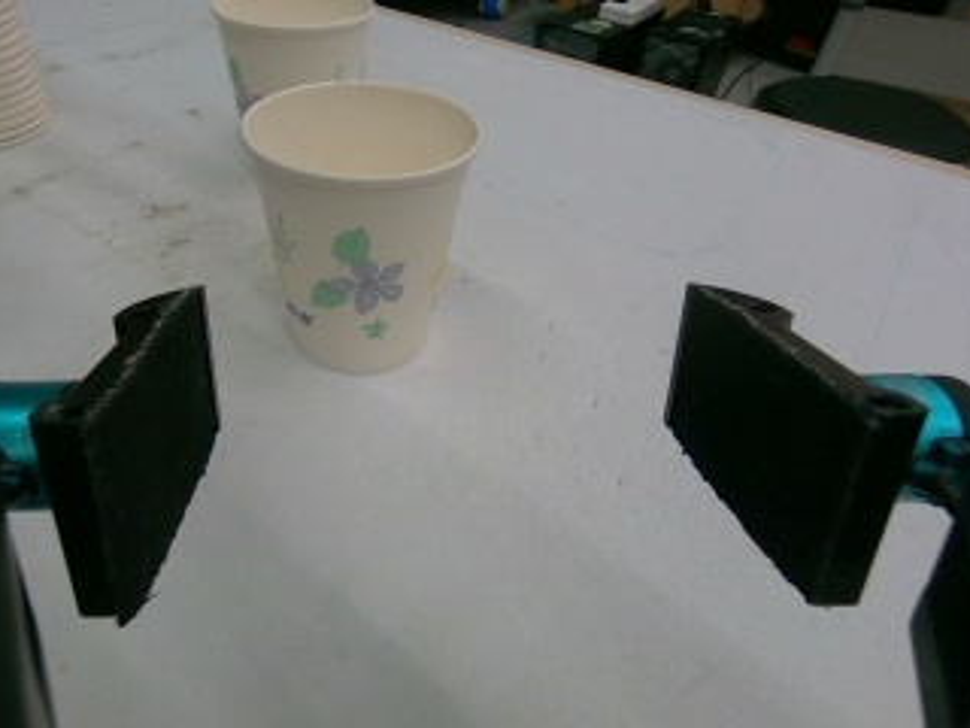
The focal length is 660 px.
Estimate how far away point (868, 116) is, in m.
1.000
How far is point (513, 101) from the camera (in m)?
0.427
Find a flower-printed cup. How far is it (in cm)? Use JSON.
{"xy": [362, 219], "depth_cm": 19.0}
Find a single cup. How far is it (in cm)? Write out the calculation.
Pixel: (292, 47)
Endpoints: (225, 56), (365, 56)
Apparent size = 365 - 225 = 140 px
Real size: about 6.1 cm
Distance from the camera = focal length * real size / apparent size = 660 * 6.1 / 140 = 28.8 cm
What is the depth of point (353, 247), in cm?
19.7
